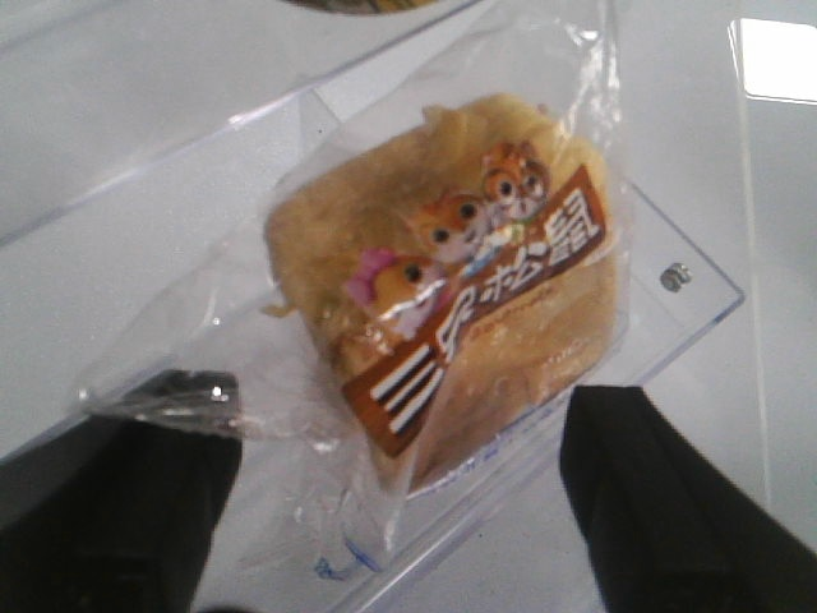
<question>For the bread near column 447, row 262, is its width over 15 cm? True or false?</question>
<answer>False.</answer>
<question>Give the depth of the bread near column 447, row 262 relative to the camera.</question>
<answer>Its depth is about 123 mm.</answer>
